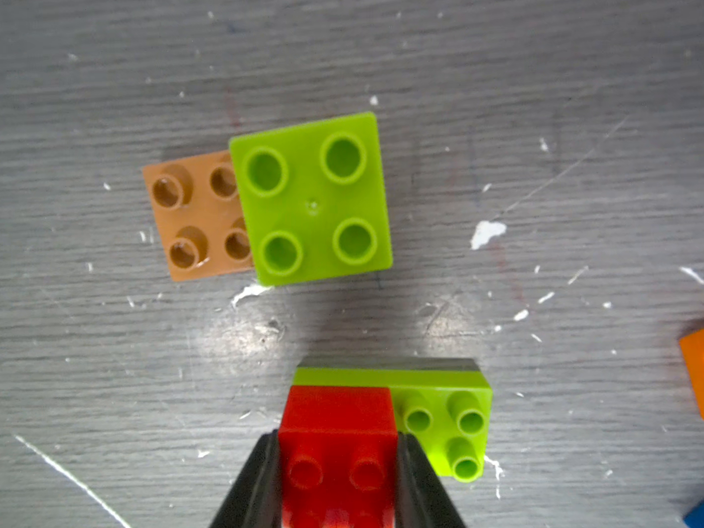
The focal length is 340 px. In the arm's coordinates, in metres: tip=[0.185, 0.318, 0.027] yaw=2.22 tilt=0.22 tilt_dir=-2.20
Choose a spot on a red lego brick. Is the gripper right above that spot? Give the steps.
Red lego brick: pixel (338, 425)
Where the gripper would land: (351, 450)
Error right in the image: about -0.004 m
Error up in the image: about 0.012 m
Image right, in the arm's axes = (cos(yaw), sin(yaw)) = (cos(2.22), sin(2.22)) = (-0.605, 0.797)
Image up, in the arm's axes = (-sin(yaw), cos(yaw)) = (-0.797, -0.605)
Move = error right * image right + error up * image up = -0.004 * (-0.605, 0.797) + 0.012 * (-0.797, -0.605) = (-0.007, -0.010) m
New position = tip + move = (0.185, 0.318) + (-0.007, -0.010) = (0.178, 0.308) m
Length of the move = sqrt((-0.007)^2 + (-0.010)^2) = 0.012 m
Lined up (within 0.02 m)? 0.012 < 0.02, so yes
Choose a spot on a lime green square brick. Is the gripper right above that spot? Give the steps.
Lime green square brick: pixel (311, 199)
Where the gripper would land: (351, 450)
Error right in the image: about -0.009 m
Error up in the image: about 0.066 m
Image right, in the arm's axes = (cos(yaw), sin(yaw)) = (cos(2.22), sin(2.22)) = (-0.605, 0.797)
Image up, in the arm's axes = (-sin(yaw), cos(yaw)) = (-0.797, -0.605)
Move = error right * image right + error up * image up = -0.009 * (-0.605, 0.797) + 0.066 * (-0.797, -0.605) = (-0.047, -0.047) m
New position = tip + move = (0.185, 0.318) + (-0.047, -0.047) = (0.138, 0.271) m
Length of the move = sqrt((-0.047)^2 + (-0.047)^2) = 0.066 m
Lined up (within 0.02 m)? 0.066 >= 0.02, so no
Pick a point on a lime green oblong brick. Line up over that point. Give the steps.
Lime green oblong brick: pixel (445, 413)
Where the gripper would land: (351, 450)
Error right in the image: about 0.028 m
Error up in the image: about 0.005 m
Image right, in the arm's axes = (cos(yaw), sin(yaw)) = (cos(2.22), sin(2.22)) = (-0.605, 0.797)
Image up, in the arm's axes = (-sin(yaw), cos(yaw)) = (-0.797, -0.605)
Move = error right * image right + error up * image up = 0.028 * (-0.605, 0.797) + 0.005 * (-0.797, -0.605) = (-0.021, 0.019) m
New position = tip + move = (0.185, 0.318) + (-0.021, 0.019) = (0.164, 0.337) m
Length of the move = sqrt((-0.021)^2 + 0.019^2) = 0.028 m
Lined up already (within 0.02 m)? 0.028 >= 0.02, so no
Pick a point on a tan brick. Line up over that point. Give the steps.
Tan brick: pixel (194, 218)
Where the gripper would land: (351, 450)
Error right in the image: about -0.044 m
Error up in the image: about 0.059 m
Image right, in the arm's axes = (cos(yaw), sin(yaw)) = (cos(2.22), sin(2.22)) = (-0.605, 0.797)
Image up, in the arm's axes = (-sin(yaw), cos(yaw)) = (-0.797, -0.605)
Move = error right * image right + error up * image up = -0.044 * (-0.605, 0.797) + 0.059 * (-0.797, -0.605) = (-0.020, -0.071) m
New position = tip + move = (0.185, 0.318) + (-0.020, -0.071) = (0.165, 0.247) m
Length of the move = sqrt((-0.020)^2 + (-0.071)^2) = 0.074 m
Lined up already (within 0.02 m)? 0.074 >= 0.02, so no
